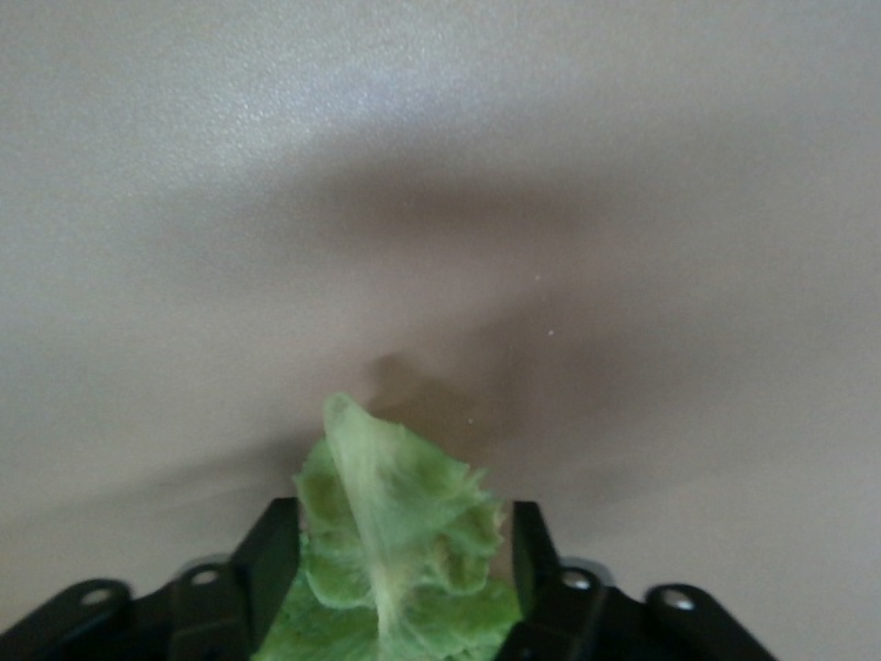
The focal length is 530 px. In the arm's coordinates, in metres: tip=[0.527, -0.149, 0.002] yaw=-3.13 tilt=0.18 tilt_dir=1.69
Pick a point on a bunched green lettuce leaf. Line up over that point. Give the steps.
Bunched green lettuce leaf: at (391, 523)
Going straight down, the gripper lands at: (408, 526)
Gap right in the picture ≈ -0.003 m
Gap up in the picture ≈ 0.016 m
Picture right, in the arm's axes = (cos(yaw), sin(yaw)) = (cos(-3.13), sin(-3.13)) = (-1.000, -0.012)
Picture up, in the arm's axes = (-sin(yaw), cos(yaw)) = (0.012, -1.000)
Move = gap right * picture right + gap up * picture up = -0.003 * (-1.000, -0.012) + 0.016 * (0.012, -1.000) = (0.003, -0.016) m
Target = tip + move = (0.527, -0.149) + (0.003, -0.016) = (0.530, -0.165) m
Distance to move = sqrt(0.003^2 + (-0.016)^2) = 0.016 m
Lined up before moving (within 0.02 m)? 0.016 < 0.02, so yes
